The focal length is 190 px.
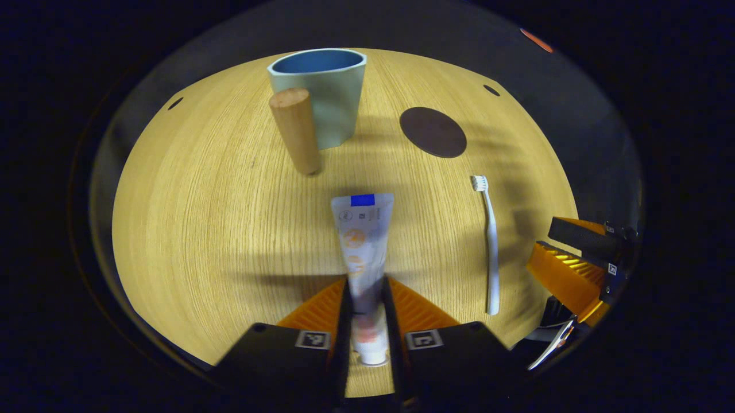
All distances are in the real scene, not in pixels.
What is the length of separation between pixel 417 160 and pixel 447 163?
0.038 meters

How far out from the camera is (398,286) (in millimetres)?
121

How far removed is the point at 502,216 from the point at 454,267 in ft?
0.316

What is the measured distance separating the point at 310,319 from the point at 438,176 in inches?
7.01

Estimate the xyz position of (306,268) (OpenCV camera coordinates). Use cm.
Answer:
(-4.8, 5.4, 13.8)

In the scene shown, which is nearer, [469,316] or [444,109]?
[469,316]

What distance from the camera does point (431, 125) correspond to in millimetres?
195

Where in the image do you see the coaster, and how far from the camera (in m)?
[433, 131], 0.193 m

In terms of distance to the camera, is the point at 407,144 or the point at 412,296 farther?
the point at 407,144

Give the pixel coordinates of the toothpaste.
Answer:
[363, 241]

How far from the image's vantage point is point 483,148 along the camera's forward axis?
201mm

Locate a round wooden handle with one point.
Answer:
[295,129]

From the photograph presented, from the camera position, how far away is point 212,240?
0.436 ft

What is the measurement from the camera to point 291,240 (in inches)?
5.62

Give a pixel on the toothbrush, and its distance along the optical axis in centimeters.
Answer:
[493, 260], 15.1 centimeters

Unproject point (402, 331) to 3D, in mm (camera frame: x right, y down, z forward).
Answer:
(18, 69, 72)

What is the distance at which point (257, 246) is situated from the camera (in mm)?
138

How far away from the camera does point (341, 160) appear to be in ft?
0.551

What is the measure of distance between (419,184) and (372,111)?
11.7 cm

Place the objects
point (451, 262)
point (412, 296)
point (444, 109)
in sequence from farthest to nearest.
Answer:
point (444, 109)
point (451, 262)
point (412, 296)

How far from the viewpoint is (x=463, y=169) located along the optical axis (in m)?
0.184

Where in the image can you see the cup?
[320, 95]
